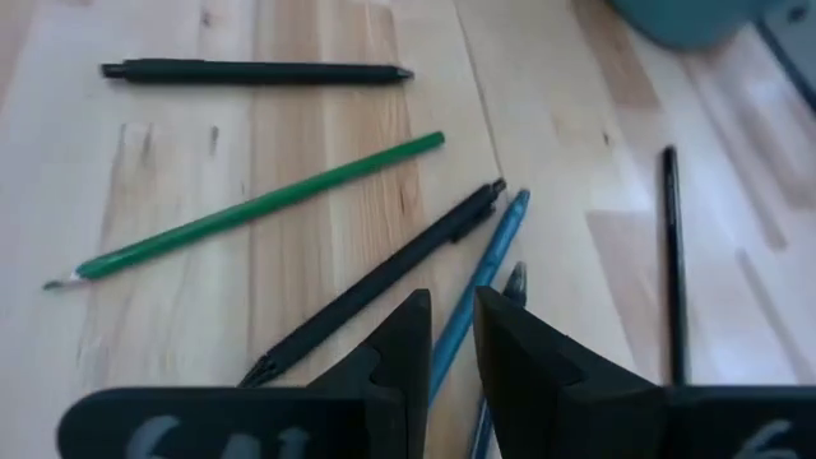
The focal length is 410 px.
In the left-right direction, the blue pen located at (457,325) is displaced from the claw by 0.8 cm right.
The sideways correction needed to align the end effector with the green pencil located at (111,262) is 12.2 cm left.
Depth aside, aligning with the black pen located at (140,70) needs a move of 13.4 cm left and 6.1 cm up.
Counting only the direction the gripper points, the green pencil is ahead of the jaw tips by 4.2 cm.
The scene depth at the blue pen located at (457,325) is 17.0 cm.
